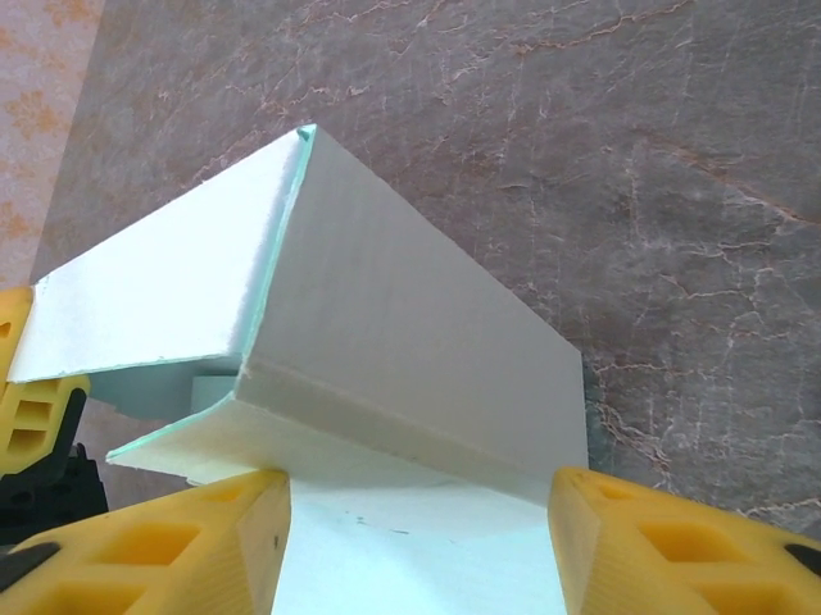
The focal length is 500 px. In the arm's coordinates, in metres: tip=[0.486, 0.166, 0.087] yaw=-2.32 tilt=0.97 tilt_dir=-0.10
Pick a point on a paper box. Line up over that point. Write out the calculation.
Paper box: pixel (398, 333)
Going straight down, the gripper lands at: (417, 491)
Offset right in the picture ~ 0.009 m (measured in the arm's xy plane; from this camera angle, the point appears left of the landing spot)
Offset up in the picture ~ 0.027 m
Picture right, in the arm's axes = (cos(yaw), sin(yaw)) = (cos(-2.32), sin(-2.32)) = (-0.681, -0.732)
Picture up, in the arm's axes = (-sin(yaw), cos(yaw)) = (0.732, -0.681)
Move = offset right * picture right + offset up * picture up = 0.009 * (-0.681, -0.732) + 0.027 * (0.732, -0.681) = (0.014, -0.025) m
New position = tip + move = (0.486, 0.166) + (0.014, -0.025) = (0.500, 0.141) m
Distance to move = sqrt(0.014**2 + (-0.025)**2) = 0.029 m
Already lined up (within 0.02 m)? 0.029 >= 0.02, so no
